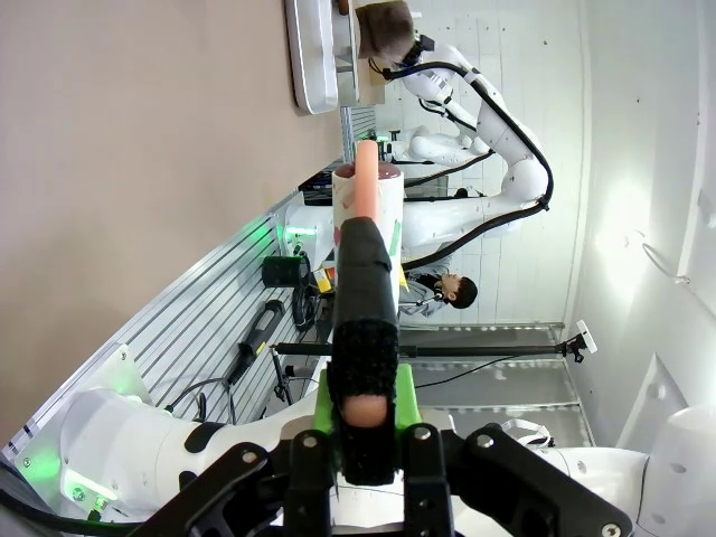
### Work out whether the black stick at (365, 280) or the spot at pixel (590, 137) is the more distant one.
The spot at pixel (590, 137).

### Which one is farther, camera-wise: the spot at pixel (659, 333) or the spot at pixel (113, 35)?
The spot at pixel (659, 333).

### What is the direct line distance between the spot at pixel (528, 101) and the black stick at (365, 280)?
4140 mm.

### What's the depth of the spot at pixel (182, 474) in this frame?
323 mm.

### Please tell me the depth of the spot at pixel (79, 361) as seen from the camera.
263 mm.

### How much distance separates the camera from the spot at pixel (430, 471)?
93 mm.

